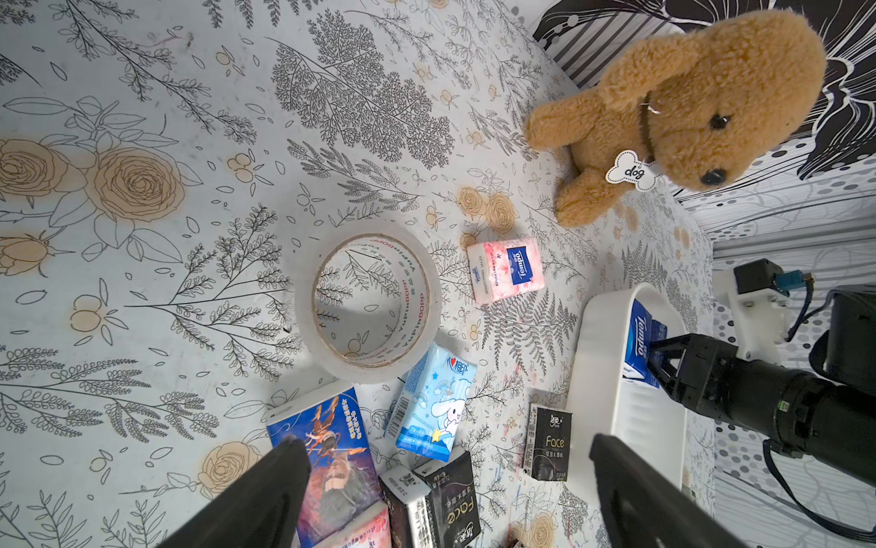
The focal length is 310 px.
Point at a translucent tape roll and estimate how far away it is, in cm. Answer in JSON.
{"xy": [372, 265], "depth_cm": 24.5}
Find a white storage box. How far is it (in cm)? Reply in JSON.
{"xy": [597, 396], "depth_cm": 31.8}
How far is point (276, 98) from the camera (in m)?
0.216
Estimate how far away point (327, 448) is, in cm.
18.6
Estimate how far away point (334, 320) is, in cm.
22.5
